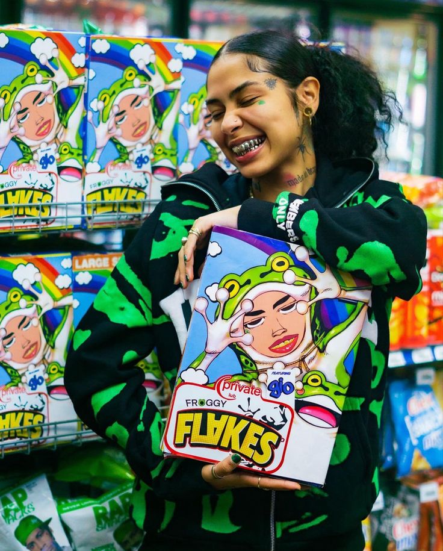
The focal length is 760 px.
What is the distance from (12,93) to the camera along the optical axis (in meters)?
1.54

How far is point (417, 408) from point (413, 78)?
2380mm

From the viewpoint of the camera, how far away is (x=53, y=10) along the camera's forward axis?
307 centimetres

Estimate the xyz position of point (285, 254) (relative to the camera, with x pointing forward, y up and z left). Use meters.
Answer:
(1.33, 0.04, -0.11)

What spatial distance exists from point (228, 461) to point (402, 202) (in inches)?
23.0

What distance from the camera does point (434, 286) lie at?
2305 millimetres

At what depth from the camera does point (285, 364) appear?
1308mm

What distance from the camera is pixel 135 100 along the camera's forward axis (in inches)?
66.7

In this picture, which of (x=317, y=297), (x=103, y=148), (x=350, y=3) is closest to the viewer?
(x=317, y=297)

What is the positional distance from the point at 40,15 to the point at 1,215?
5.62ft

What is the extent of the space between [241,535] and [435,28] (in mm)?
3435

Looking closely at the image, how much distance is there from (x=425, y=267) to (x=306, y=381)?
1.08m

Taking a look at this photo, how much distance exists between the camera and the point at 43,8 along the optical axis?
9.90 ft

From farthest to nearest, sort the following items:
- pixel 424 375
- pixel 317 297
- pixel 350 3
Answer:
1. pixel 350 3
2. pixel 424 375
3. pixel 317 297

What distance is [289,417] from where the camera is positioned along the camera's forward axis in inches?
51.1

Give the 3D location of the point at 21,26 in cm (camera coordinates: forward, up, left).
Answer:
(160, 52, 42)

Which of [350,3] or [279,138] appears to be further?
[350,3]

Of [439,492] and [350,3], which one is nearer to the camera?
[439,492]

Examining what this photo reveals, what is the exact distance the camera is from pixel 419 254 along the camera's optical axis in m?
1.40

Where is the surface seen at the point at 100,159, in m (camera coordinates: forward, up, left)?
(1.67, 0.25, 0.27)

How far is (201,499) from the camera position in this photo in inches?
57.4

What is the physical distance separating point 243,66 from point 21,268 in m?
0.62

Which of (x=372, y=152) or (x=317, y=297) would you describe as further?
(x=372, y=152)
